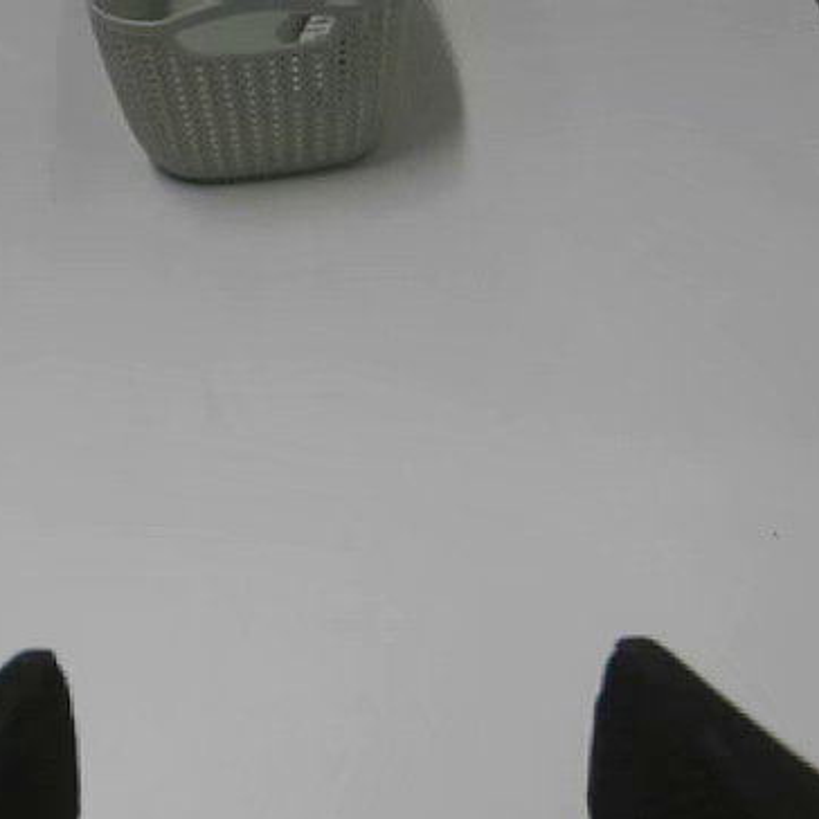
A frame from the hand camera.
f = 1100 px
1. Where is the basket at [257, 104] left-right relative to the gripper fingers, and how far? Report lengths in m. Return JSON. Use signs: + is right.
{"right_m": -0.028}
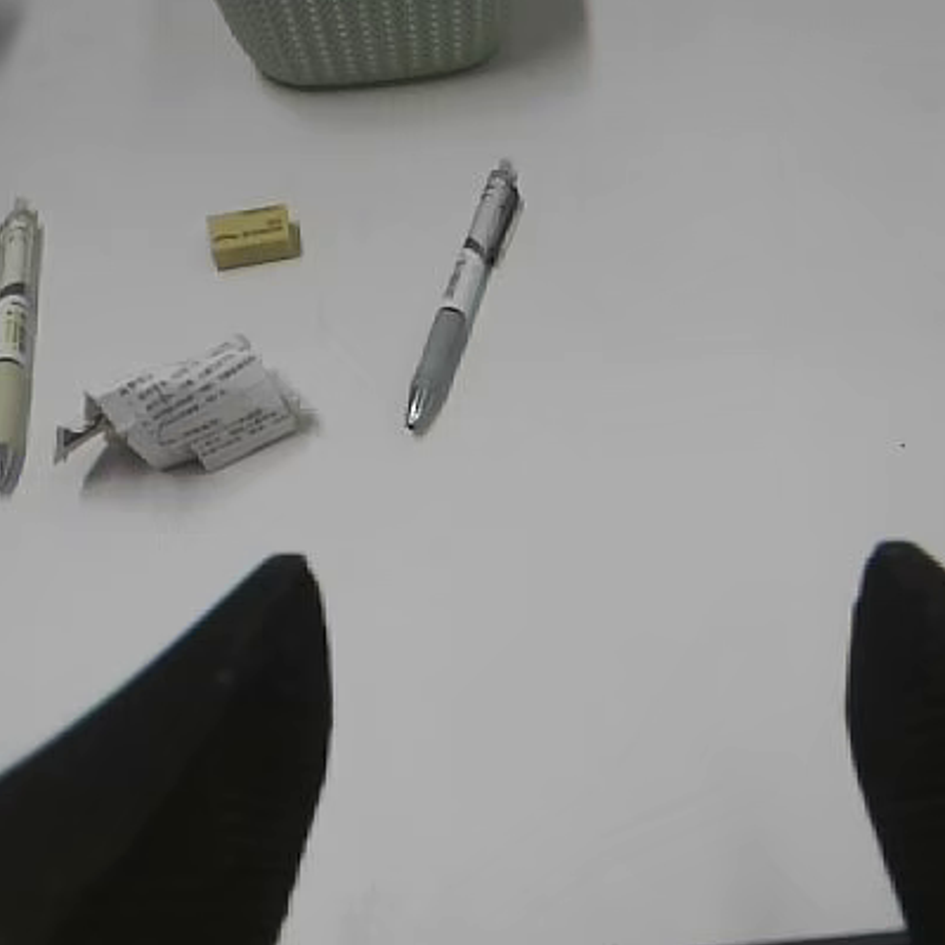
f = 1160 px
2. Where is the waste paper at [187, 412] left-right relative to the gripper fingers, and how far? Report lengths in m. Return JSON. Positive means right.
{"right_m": -0.130}
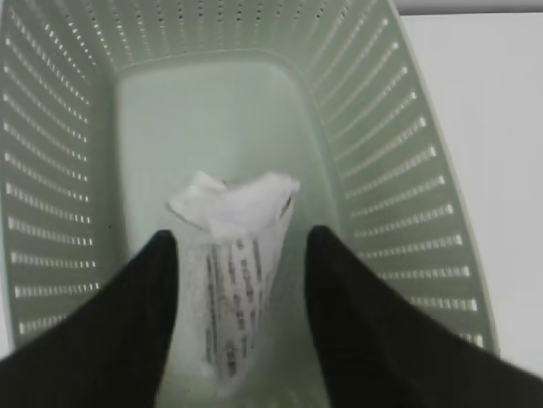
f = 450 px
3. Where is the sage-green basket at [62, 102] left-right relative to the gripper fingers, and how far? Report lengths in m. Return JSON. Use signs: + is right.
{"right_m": -0.074}
